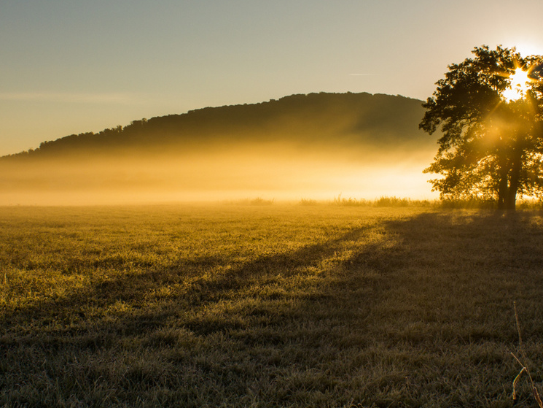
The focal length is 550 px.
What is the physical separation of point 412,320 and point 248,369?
2.34 m

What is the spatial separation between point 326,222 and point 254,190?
37413 millimetres

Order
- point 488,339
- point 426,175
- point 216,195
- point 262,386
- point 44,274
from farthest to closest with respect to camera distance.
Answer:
point 216,195 → point 426,175 → point 44,274 → point 488,339 → point 262,386

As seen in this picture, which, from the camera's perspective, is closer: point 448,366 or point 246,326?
point 448,366

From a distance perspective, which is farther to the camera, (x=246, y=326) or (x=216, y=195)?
(x=216, y=195)

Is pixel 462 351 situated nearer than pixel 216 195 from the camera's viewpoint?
Yes

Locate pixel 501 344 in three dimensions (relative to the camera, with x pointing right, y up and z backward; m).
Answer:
(2.16, -1.31, -5.19)

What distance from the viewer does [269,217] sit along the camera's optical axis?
19609 millimetres

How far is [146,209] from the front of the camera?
86.3 feet

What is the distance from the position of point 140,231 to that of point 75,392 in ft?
37.5

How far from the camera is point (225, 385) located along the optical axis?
4333mm

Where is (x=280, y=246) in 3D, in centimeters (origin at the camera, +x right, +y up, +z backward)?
(19, -93, -1210)

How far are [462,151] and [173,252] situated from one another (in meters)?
15.2

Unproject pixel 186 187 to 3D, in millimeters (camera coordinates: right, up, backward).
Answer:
(-11084, 2185, -71244)

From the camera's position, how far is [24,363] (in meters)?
4.96

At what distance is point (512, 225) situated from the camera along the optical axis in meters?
15.5

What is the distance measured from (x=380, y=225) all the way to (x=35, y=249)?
940cm

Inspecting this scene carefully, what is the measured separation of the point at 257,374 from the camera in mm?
4553

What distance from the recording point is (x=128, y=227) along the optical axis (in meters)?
16.5

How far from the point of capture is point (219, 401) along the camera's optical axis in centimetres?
398

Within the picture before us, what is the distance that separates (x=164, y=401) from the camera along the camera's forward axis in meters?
3.99

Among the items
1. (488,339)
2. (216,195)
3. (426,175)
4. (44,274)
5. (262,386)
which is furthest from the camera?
(216,195)

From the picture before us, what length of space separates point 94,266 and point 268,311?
14.8 feet
